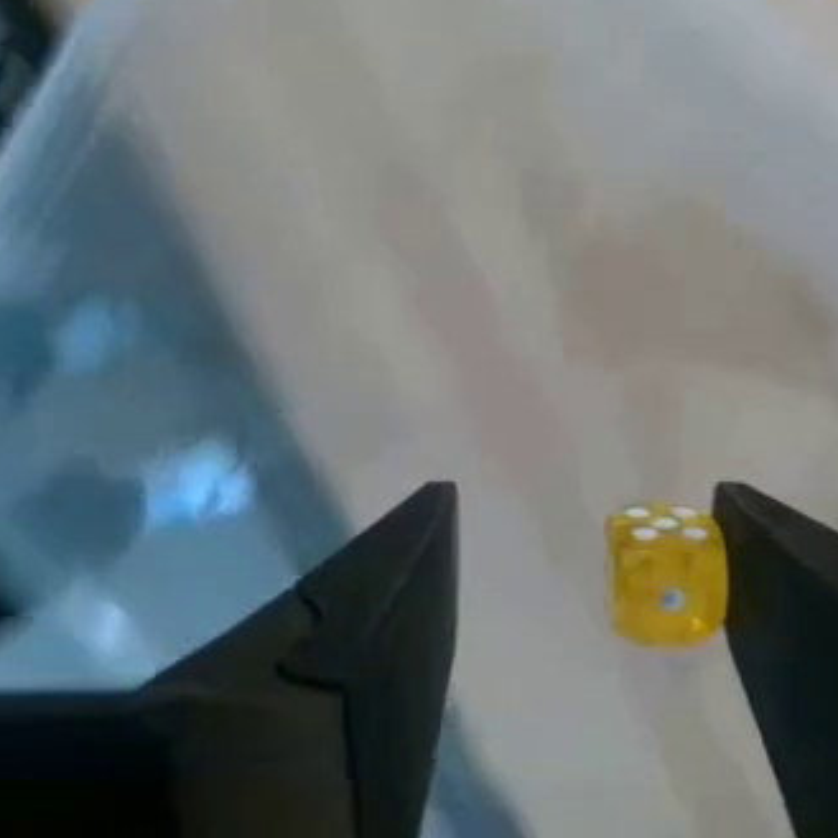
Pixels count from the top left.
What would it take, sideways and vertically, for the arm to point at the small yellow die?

Approximately 0.7 centimeters right and 0.0 centimeters down.

